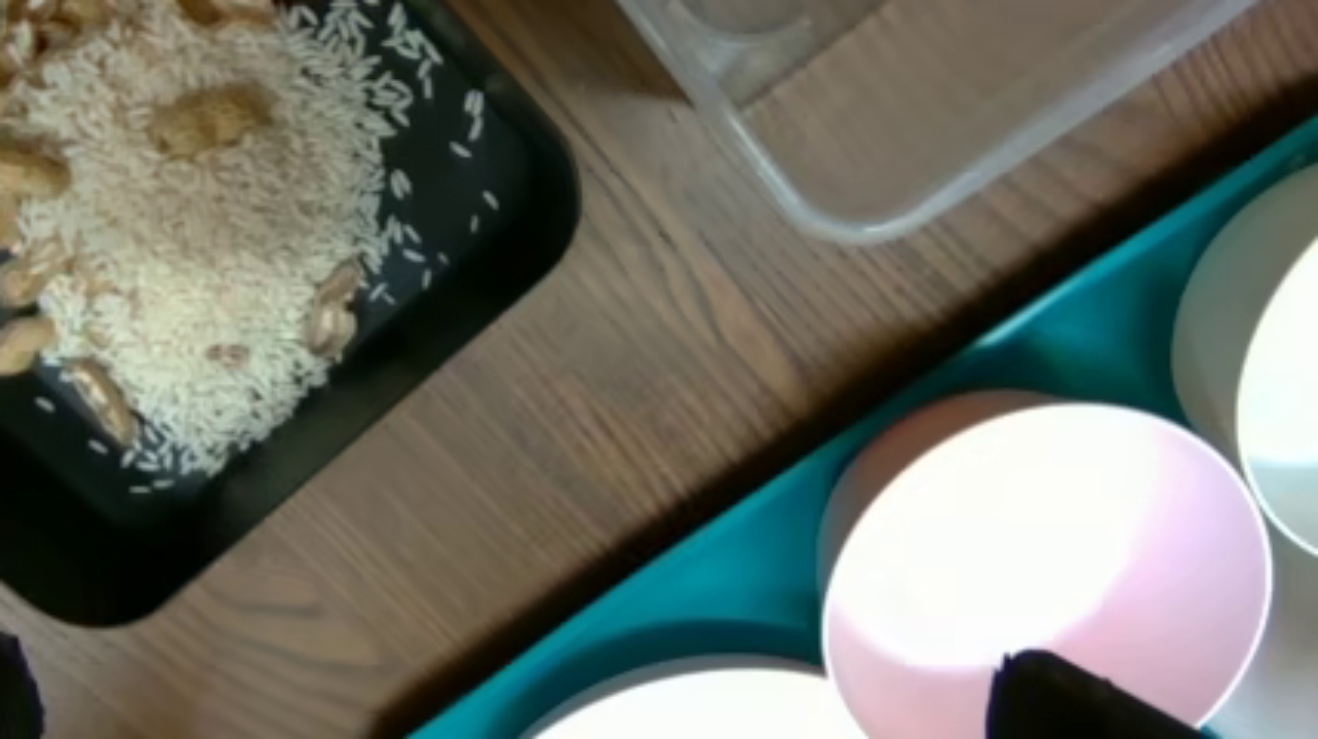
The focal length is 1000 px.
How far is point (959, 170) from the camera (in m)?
0.18
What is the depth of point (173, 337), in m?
0.28
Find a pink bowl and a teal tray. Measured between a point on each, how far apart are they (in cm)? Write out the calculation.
Pink bowl: at (1042, 518), depth ≈ 29.6 cm
Teal tray: at (728, 595), depth ≈ 31.5 cm
Difference in the image plane ≈ 9.4 cm
Depth difference = 31.5 − 29.6 = 1.9 cm
Distance = √(difference in the image plane² + depth difference²) = √(9.4² + 1.9²) = 9.6 cm
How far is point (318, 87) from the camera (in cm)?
26.2
